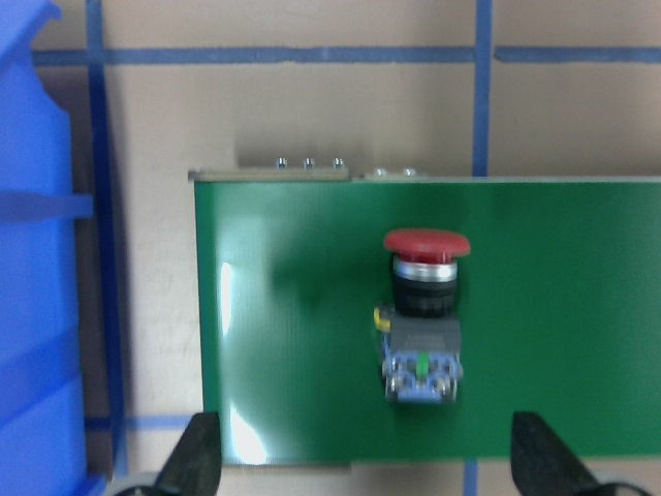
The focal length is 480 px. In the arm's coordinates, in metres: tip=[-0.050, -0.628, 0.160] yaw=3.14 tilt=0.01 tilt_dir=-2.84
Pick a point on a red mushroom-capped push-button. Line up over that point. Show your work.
Red mushroom-capped push-button: at (414, 245)
Going straight down, the gripper lands at: (355, 340)
Gap right in the picture ≈ 0.029 m
Gap up in the picture ≈ 0.051 m
Picture right, in the arm's axes = (cos(yaw), sin(yaw)) = (cos(3.14), sin(3.14)) = (-1.000, 0.002)
Picture up, in the arm's axes = (-sin(yaw), cos(yaw)) = (-0.002, -1.000)
Move = gap right * picture right + gap up * picture up = 0.029 * (-1.000, 0.002) + 0.051 * (-0.002, -1.000) = (-0.029, -0.051) m
Goal = tip + move = (-0.050, -0.628) + (-0.029, -0.051) = (-0.079, -0.679) m
Distance to move = sqrt((-0.029)^2 + (-0.051)^2) = 0.059 m
Already lined up (within 0.02 m)? 0.059 >= 0.02, so no
